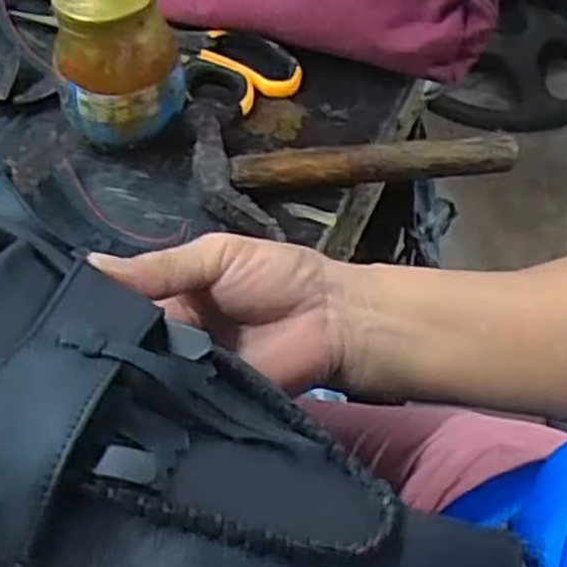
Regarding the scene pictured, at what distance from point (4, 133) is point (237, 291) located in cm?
24.7

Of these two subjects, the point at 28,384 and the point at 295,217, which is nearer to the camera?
the point at 28,384

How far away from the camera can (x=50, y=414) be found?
0.735 feet

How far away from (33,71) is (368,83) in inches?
8.52

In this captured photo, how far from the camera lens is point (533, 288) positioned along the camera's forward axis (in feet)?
1.176

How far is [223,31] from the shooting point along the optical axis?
54.0 centimetres

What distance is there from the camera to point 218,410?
261 mm

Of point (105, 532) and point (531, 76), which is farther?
point (531, 76)

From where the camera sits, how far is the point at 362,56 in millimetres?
512

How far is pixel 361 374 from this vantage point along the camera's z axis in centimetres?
35.7

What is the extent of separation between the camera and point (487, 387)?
14.12 inches

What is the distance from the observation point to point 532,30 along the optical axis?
163.4 centimetres

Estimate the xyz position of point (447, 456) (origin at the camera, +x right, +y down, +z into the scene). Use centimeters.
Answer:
(10.2, 10.8, 50.2)

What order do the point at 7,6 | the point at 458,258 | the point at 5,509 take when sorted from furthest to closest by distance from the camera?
the point at 458,258 > the point at 7,6 > the point at 5,509

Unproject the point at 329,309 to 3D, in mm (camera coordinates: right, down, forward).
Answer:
(20, 11, 352)

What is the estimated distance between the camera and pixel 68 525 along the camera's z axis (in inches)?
8.69

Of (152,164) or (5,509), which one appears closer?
(5,509)

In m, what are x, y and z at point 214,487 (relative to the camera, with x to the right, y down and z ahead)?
(-0.021, 0.061, 0.243)

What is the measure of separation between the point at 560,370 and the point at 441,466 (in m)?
0.167

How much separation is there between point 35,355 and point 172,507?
0.199 feet

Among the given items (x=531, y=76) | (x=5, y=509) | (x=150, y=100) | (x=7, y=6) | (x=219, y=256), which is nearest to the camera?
(x=5, y=509)

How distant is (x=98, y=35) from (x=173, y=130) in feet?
0.244

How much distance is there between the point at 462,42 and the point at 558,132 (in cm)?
111.7
